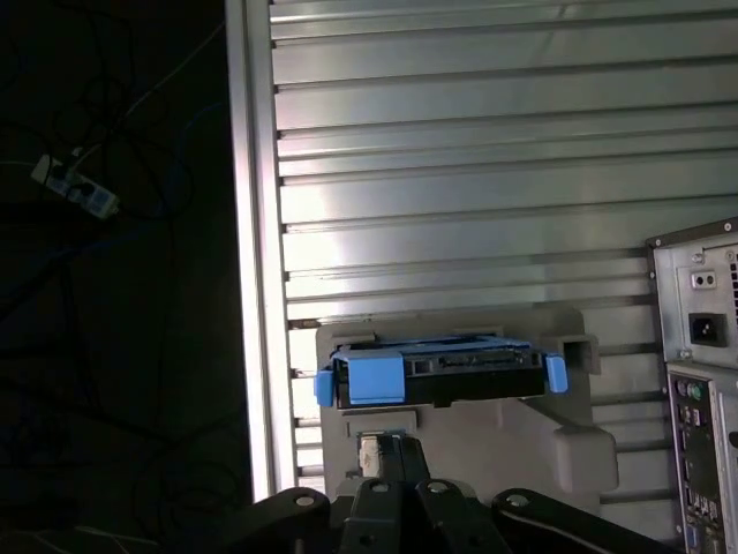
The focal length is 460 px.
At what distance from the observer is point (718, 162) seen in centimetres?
38.1

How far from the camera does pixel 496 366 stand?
0.716ft

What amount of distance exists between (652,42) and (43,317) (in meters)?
1.365

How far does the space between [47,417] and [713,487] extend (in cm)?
137.4

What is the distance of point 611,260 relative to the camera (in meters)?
0.376

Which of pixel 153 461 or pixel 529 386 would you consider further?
pixel 153 461

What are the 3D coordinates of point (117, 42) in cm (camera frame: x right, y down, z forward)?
(-68.0, -64.9, 121.6)

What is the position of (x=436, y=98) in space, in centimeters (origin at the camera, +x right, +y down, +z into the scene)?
(5.7, -15.5, 38.2)

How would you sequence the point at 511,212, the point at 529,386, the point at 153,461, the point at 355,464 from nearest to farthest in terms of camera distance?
the point at 529,386 < the point at 355,464 < the point at 511,212 < the point at 153,461

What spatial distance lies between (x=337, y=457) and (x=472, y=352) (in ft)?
0.611

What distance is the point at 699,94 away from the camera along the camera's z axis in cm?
38.3

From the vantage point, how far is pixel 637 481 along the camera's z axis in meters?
0.367

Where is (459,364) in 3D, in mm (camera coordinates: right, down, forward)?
(43, 39, 219)

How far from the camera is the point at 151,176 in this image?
119.8 cm

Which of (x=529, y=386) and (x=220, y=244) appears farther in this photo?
(x=220, y=244)

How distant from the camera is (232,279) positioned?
1.187m

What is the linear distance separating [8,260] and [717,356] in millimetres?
1456

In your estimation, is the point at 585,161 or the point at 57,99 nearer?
the point at 585,161

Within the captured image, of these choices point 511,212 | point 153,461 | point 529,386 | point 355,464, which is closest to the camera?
point 529,386

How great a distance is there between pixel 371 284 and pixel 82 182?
112.7cm

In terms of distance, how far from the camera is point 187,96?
121.4 cm

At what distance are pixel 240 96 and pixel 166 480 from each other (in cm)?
111.0

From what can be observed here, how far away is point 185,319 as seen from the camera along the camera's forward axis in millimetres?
1179
